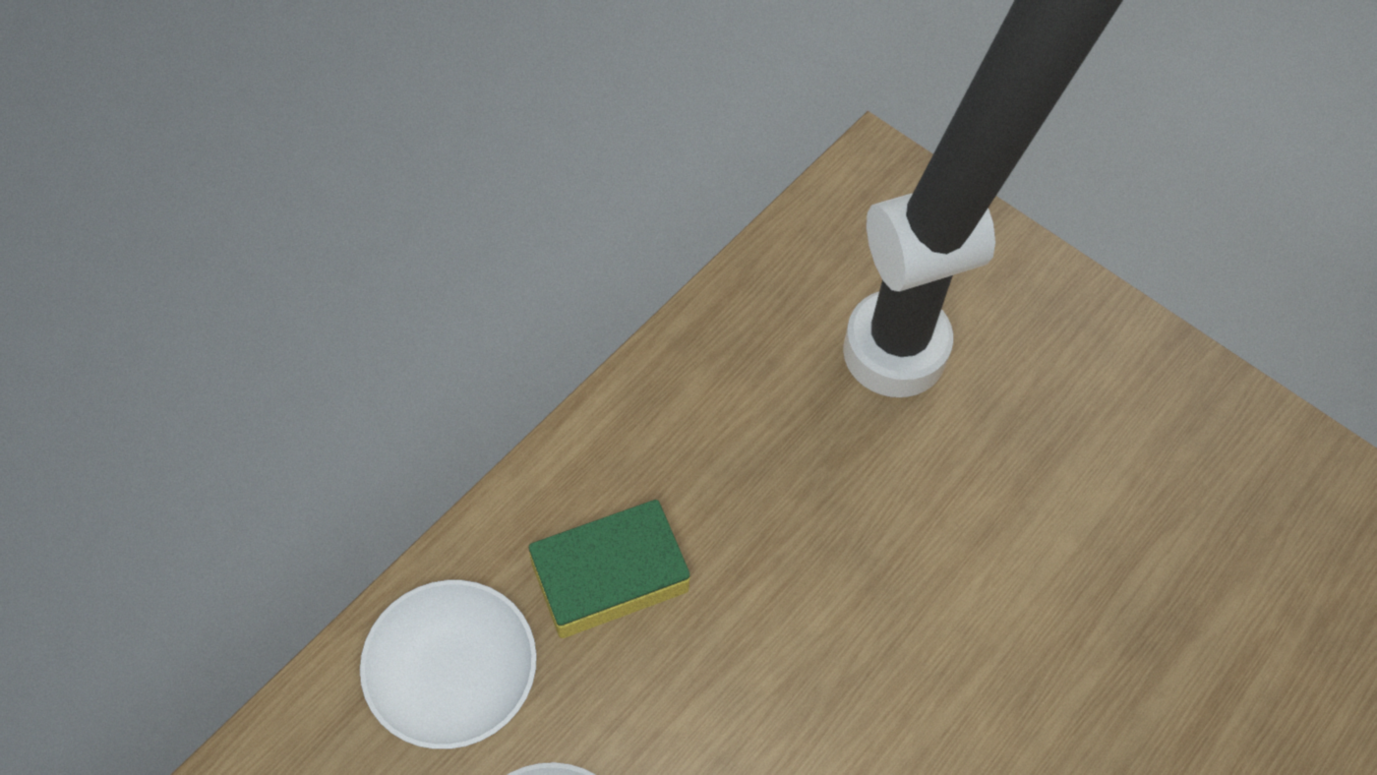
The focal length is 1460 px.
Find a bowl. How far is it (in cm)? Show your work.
Pixel: (448, 664)
Edges: (361, 664), (535, 664)
Size in the image = 535 − 361 = 174 px
Real size ≈ 11.4 cm
Depth = focal length × real size ÷ size in the image = 1460 × 11.4 ÷ 174 = 95.7 cm
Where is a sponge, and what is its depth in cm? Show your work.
Pixel: (609, 567)
Edges: (542, 592), (676, 542)
Size in the image = √((676 − 542)² + (592 − 542)²) = 143 px
Real size ≈ 9.8 cm
Depth = focal length × real size ÷ size in the image = 1460 × 9.8 ÷ 143 = 100.1 cm
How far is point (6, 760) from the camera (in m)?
1.632
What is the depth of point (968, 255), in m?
0.961
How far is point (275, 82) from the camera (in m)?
2.115
